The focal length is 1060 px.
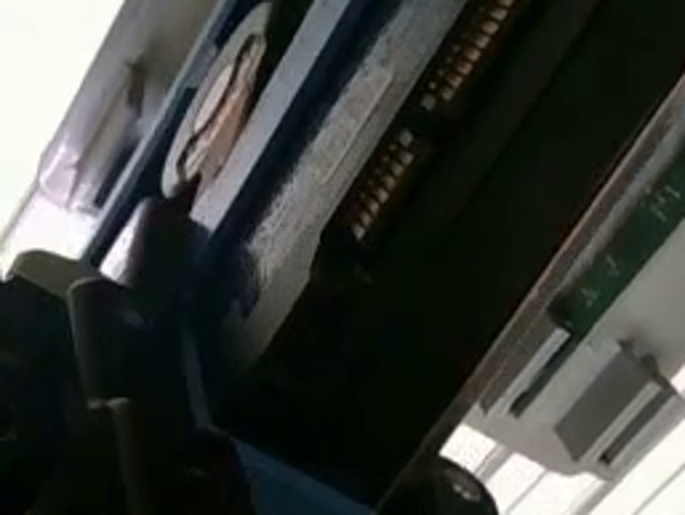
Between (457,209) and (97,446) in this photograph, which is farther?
(457,209)

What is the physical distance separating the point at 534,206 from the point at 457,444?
25.3 cm

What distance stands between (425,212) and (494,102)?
1.3 centimetres

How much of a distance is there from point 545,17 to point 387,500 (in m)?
0.05

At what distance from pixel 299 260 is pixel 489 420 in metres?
0.22

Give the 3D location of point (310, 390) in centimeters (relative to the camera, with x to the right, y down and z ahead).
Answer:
(-0.4, 1.4, 11.4)

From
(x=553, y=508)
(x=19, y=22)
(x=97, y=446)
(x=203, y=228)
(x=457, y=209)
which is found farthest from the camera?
(x=553, y=508)

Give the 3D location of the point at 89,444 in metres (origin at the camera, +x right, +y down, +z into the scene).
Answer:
(-0.023, 0.017, 0.092)

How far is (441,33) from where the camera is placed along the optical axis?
0.11 m

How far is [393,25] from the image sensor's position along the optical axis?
12.6 cm

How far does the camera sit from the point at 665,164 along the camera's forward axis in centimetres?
31.8

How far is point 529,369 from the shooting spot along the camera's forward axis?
12.41 inches

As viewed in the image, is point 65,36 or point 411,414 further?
point 65,36

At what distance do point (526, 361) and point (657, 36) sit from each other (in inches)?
8.47

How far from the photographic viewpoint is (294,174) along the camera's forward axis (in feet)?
0.43

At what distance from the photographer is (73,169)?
0.969ft

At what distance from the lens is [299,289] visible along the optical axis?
11.2 cm

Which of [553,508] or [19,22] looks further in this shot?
[553,508]

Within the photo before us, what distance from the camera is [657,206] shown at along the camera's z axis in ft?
1.03

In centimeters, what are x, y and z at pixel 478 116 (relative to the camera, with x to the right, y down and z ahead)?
(1.3, -1.4, 11.0)

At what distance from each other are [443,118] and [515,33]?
1.1cm

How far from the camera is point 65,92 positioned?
0.29m

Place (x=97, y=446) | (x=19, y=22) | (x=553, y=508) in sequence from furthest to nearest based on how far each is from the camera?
(x=553, y=508), (x=19, y=22), (x=97, y=446)
